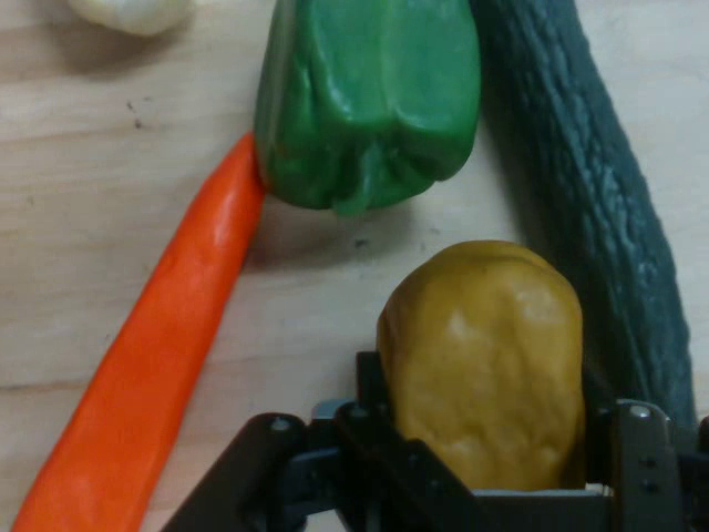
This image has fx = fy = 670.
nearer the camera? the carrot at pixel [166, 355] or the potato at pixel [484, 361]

the potato

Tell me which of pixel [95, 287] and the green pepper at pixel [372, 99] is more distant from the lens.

Pixel [95, 287] is the farther one.

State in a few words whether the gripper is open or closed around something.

Closed around an object

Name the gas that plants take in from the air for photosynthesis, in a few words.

Carbon dioxide

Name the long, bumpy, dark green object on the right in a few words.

A cucumber

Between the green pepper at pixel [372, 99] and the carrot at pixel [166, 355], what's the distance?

Somewhere around 10 centimetres.

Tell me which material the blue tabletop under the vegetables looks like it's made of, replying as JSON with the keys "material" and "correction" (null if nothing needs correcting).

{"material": "wood", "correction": "The tabletop is a pale beige, not blue."}

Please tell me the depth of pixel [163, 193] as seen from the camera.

That's 26 centimetres.

